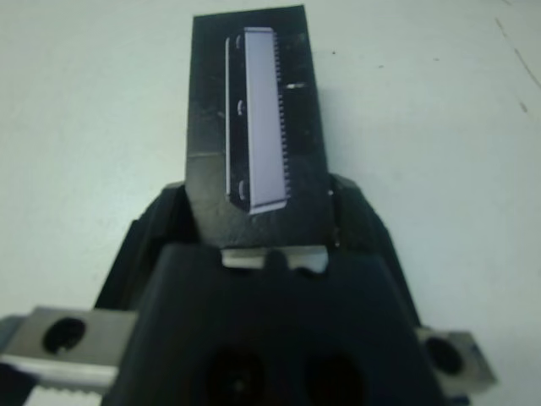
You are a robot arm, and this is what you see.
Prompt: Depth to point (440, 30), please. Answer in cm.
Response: 16.4 cm or so.

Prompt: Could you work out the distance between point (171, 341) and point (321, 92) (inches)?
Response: 6.3 in or so.

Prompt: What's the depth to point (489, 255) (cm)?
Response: Roughly 11.7 cm.

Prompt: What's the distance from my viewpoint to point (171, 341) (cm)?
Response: About 4.1 cm.

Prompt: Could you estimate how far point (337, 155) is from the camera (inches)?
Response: Looks like 5.7 in.

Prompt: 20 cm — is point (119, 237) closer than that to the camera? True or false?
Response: true

